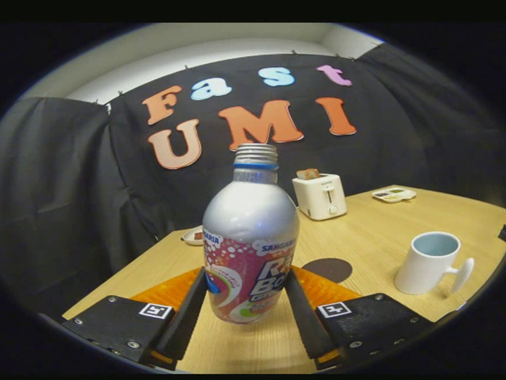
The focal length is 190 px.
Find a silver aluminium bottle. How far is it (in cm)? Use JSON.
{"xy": [249, 219], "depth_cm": 10.1}
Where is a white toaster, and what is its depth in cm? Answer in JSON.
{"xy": [320, 196], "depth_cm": 54.2}
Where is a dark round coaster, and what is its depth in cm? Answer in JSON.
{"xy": [331, 268], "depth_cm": 28.8}
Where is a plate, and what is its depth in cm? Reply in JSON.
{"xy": [188, 236], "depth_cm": 68.7}
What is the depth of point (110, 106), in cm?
87.0
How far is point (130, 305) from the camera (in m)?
0.073
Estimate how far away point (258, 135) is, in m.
0.854
